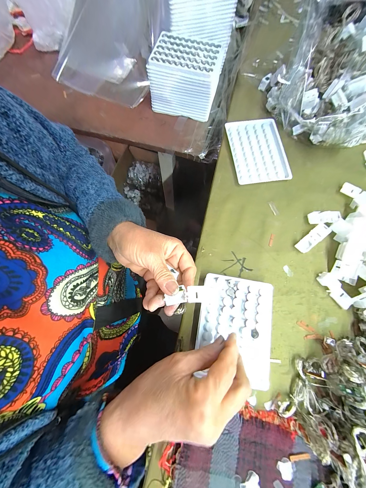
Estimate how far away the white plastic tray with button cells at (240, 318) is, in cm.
23.5
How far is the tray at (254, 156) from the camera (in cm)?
31.2
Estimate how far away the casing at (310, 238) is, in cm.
27.2
